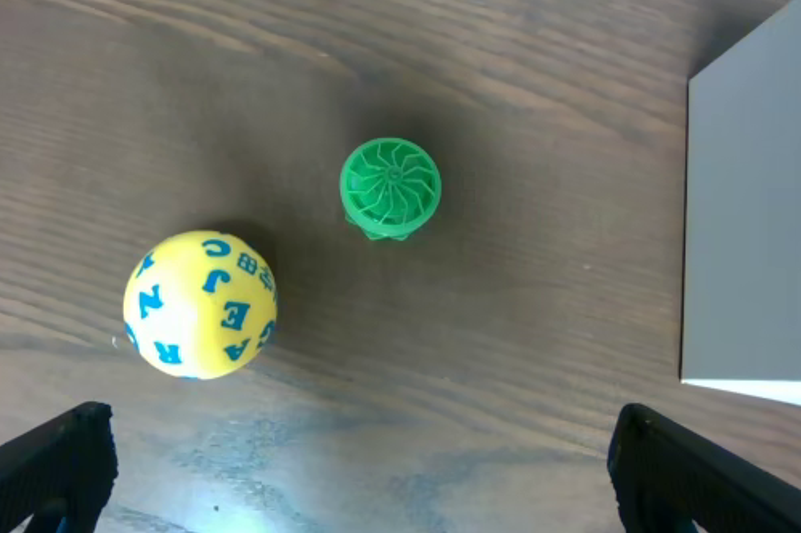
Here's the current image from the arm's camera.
* **the yellow ball depth along approach from the fingertips (centimetres):** 10.5
* **gripper advance to level with the green toy (centimetres):** 18.1
* **the green toy L/R of the gripper:** right
